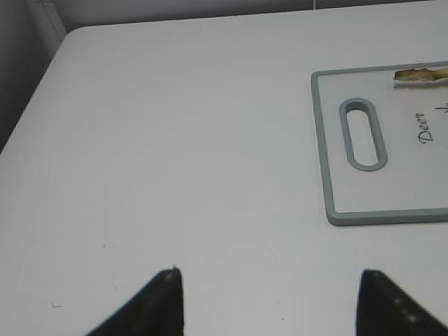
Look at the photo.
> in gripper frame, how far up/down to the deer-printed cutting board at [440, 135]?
down 0.037 meters
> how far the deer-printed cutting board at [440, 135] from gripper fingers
0.392 meters
